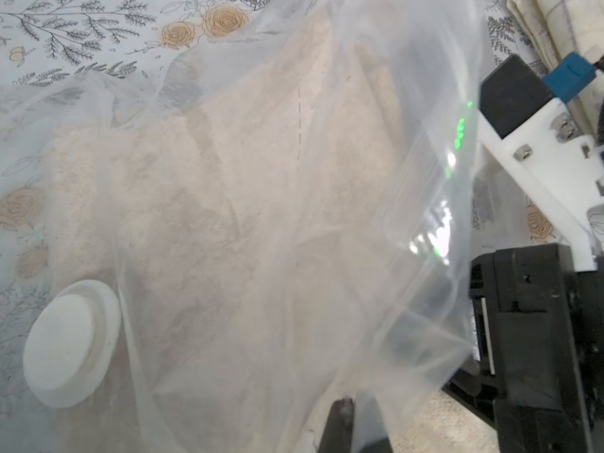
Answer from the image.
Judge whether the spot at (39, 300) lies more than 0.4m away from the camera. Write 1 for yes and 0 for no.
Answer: 0
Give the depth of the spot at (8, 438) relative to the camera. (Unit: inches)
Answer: 8.6in
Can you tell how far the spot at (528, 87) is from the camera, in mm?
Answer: 135mm
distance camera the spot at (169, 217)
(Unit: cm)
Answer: 24.0cm
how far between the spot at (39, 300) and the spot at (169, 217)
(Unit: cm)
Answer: 9.0cm
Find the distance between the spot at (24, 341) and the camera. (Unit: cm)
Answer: 23.4cm
